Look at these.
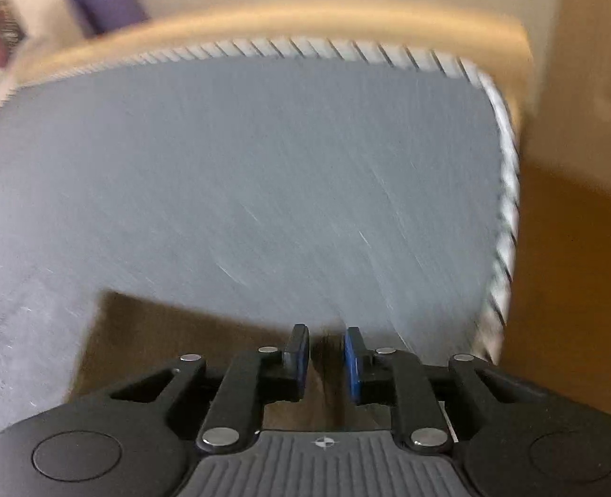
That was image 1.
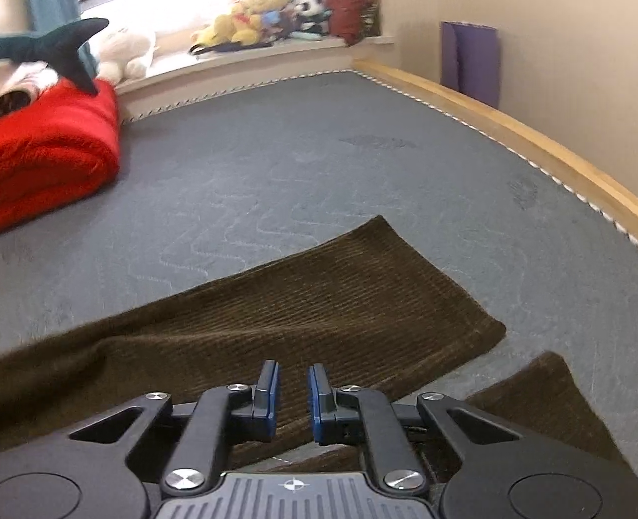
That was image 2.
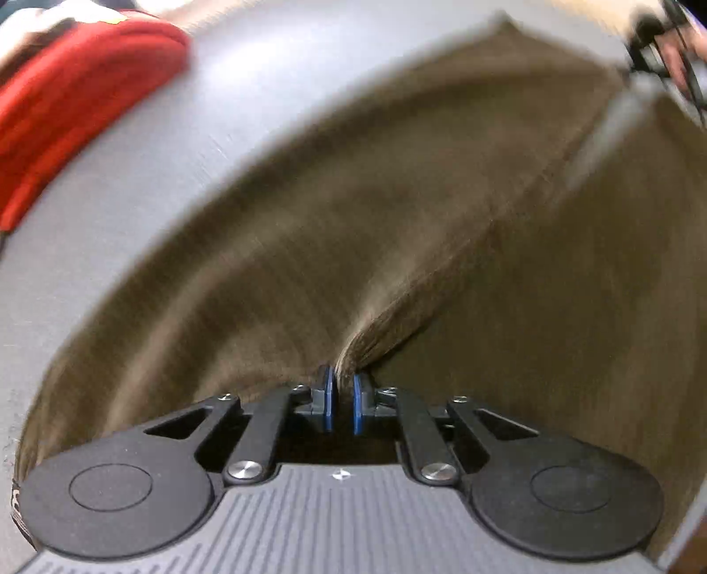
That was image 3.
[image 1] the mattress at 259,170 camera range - 25.8 centimeters.
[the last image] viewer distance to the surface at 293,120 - 31.7 centimeters.
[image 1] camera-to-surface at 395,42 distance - 32.5 centimeters.
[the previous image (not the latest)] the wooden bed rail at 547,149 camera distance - 59.6 centimeters.
